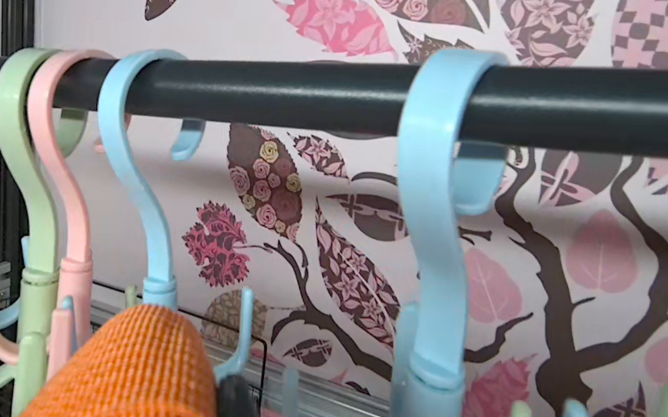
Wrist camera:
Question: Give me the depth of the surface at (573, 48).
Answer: It's roughly 0.424 metres from the lens.

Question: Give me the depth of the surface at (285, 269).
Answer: It's roughly 0.541 metres from the lens.

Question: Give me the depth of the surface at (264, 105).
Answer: It's roughly 0.149 metres from the lens.

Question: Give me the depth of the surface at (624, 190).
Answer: It's roughly 0.436 metres from the lens.

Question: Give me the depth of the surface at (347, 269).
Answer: It's roughly 0.520 metres from the lens.

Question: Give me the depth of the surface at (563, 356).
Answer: It's roughly 0.477 metres from the lens.

